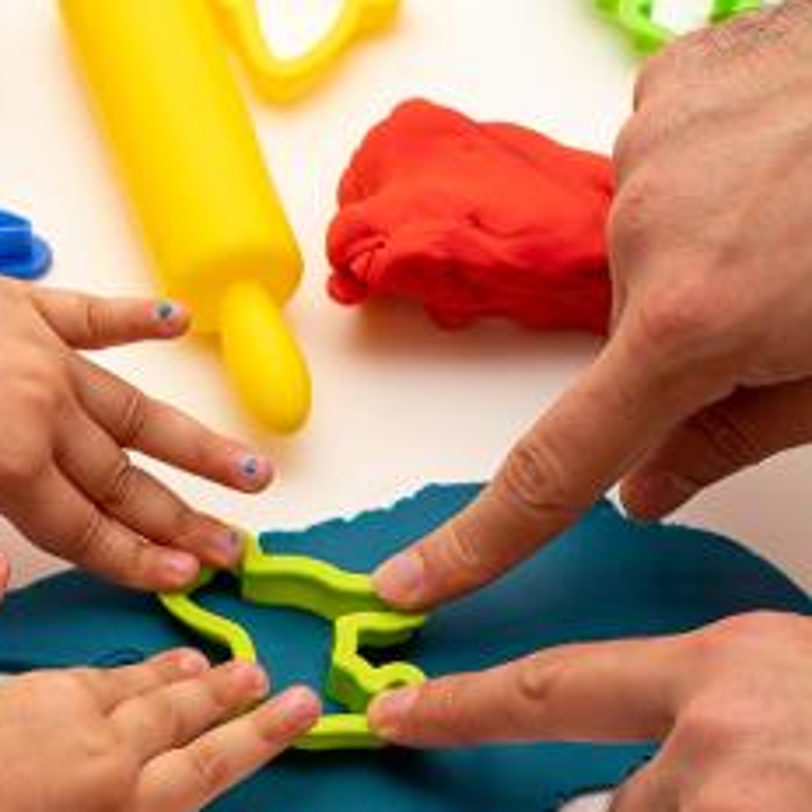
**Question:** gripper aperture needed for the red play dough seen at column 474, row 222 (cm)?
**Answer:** Close to 7.7 cm.

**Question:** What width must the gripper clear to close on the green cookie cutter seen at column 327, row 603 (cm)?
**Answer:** I'd say 5.9 cm.

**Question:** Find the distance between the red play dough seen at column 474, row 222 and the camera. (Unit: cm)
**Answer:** 82.4 cm, roughly.

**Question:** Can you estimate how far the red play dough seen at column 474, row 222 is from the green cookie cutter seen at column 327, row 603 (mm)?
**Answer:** It's about 120 mm.

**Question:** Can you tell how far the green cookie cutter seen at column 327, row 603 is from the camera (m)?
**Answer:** The camera is 0.783 m from the green cookie cutter seen at column 327, row 603.

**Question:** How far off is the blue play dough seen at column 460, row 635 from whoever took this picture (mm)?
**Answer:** The depth is 786 mm.

